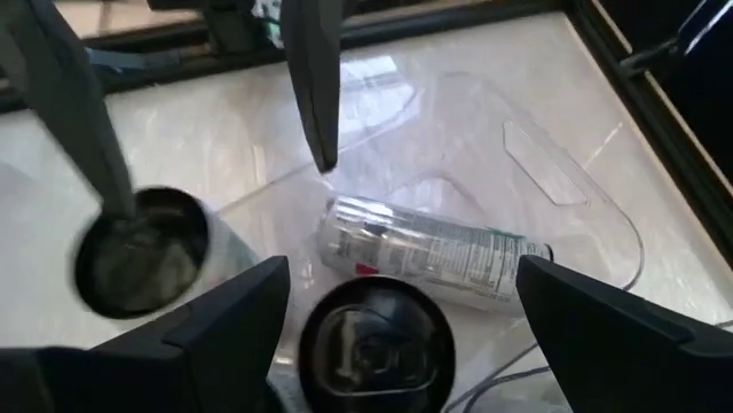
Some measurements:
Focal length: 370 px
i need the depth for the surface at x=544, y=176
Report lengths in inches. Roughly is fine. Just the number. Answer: 13
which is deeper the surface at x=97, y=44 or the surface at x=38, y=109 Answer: surface at x=97, y=44
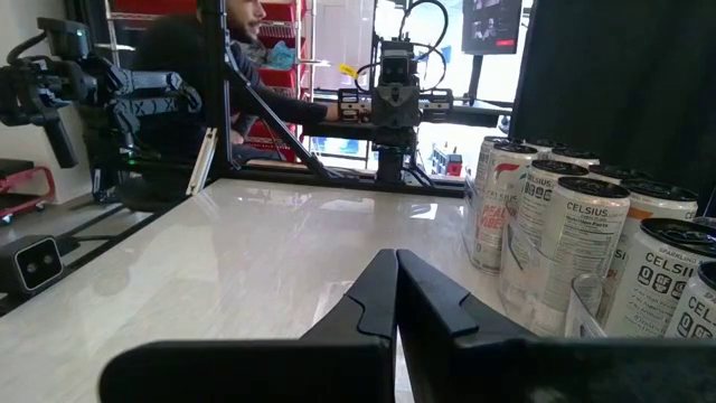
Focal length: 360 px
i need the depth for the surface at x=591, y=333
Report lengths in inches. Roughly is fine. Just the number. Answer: 9
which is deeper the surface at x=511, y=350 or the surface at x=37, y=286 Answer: surface at x=37, y=286
